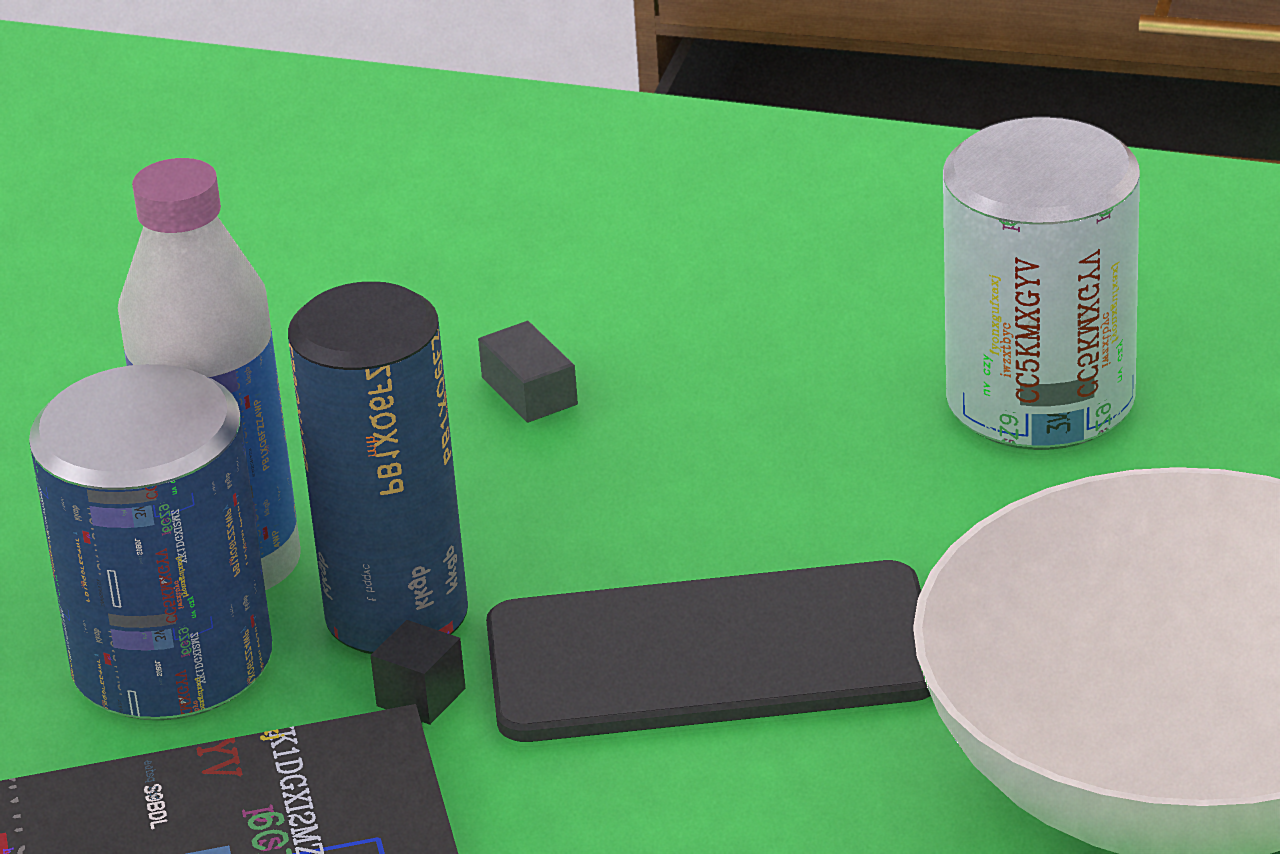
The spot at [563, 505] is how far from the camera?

About 1.48 m

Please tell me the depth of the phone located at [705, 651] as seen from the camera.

About 1.39 m

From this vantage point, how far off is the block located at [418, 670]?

About 1.36 m

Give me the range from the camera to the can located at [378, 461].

About 1.36 m

